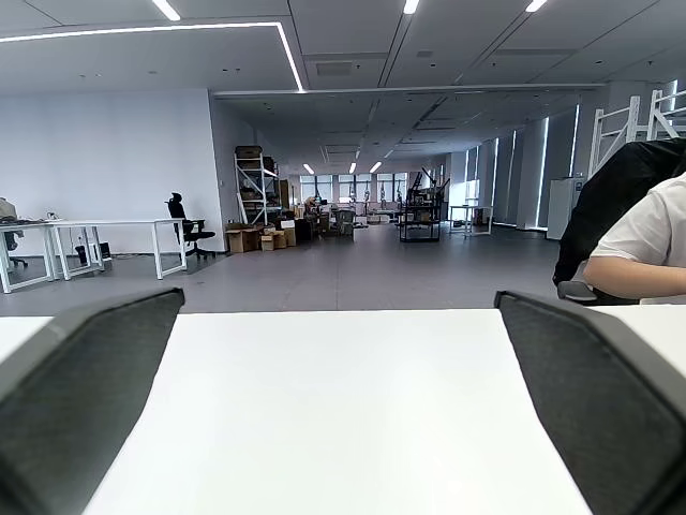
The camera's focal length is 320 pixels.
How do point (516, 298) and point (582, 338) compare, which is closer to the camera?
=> It's point (582, 338).
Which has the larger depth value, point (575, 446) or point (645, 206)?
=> That's point (645, 206).
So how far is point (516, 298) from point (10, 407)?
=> About 10.5 centimeters, straight-line.
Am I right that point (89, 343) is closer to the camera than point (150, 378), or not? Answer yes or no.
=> Yes
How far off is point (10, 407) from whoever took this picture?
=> Maybe 4.7 centimeters.
